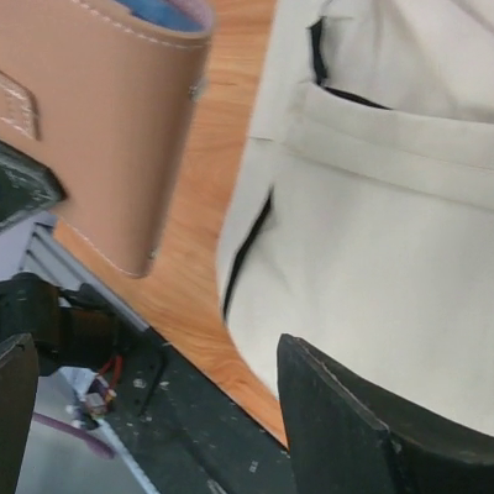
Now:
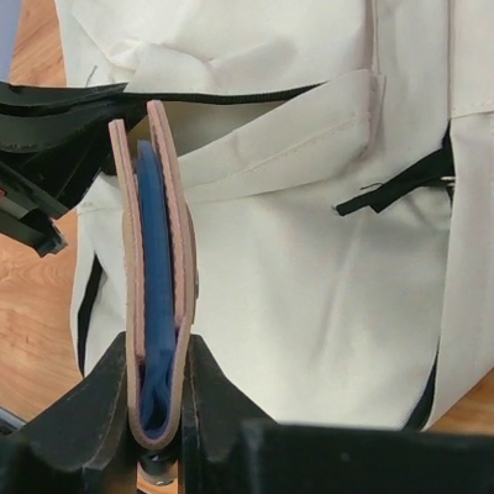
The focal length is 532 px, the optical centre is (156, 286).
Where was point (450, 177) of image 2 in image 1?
out of view
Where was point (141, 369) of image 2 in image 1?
moved
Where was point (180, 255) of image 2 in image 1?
moved
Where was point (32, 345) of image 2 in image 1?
hidden
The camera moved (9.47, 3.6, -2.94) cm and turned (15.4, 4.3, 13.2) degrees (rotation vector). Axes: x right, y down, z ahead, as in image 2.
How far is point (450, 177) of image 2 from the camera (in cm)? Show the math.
Match in image 1: out of view, so can't triangulate
Depth by eye ≈ 22.9 cm
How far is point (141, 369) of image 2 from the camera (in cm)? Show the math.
Match in image 1: it moved, so can't triangulate
Depth by eye ≈ 10.1 cm
